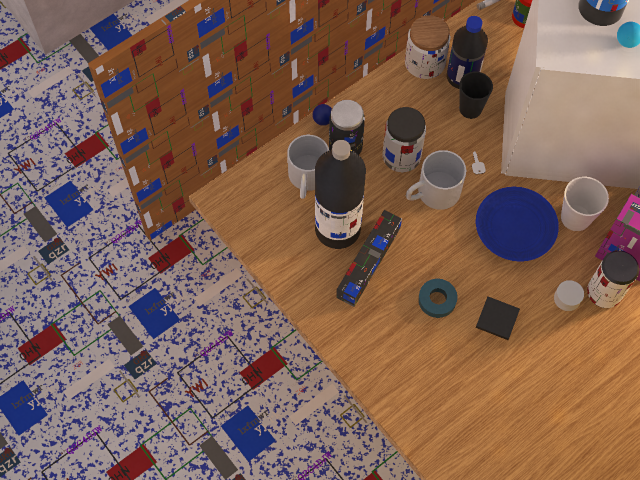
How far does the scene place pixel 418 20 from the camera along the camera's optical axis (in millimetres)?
2149

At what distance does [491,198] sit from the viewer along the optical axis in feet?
6.87

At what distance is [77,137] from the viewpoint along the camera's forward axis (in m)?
2.93

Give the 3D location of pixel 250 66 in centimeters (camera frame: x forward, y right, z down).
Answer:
(247.5, -15.8, -39.4)

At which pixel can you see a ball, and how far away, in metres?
(629, 34), 1.779 metres

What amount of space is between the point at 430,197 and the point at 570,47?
0.41m

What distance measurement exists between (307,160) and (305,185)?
0.348 ft

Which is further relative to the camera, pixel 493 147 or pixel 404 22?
pixel 404 22

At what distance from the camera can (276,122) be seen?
2773mm

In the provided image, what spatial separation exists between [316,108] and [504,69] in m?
0.40

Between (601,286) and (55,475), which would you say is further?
(55,475)

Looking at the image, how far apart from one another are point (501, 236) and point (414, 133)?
0.855ft

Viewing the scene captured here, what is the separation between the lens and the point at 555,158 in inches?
80.79

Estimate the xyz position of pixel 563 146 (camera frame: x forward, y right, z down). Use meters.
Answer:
(2.009, 0.449, -0.172)

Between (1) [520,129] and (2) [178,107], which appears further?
(2) [178,107]

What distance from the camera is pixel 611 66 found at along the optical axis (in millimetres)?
1799

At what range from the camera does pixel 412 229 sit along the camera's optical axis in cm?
208.4

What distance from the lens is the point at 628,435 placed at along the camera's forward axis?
191.9 cm
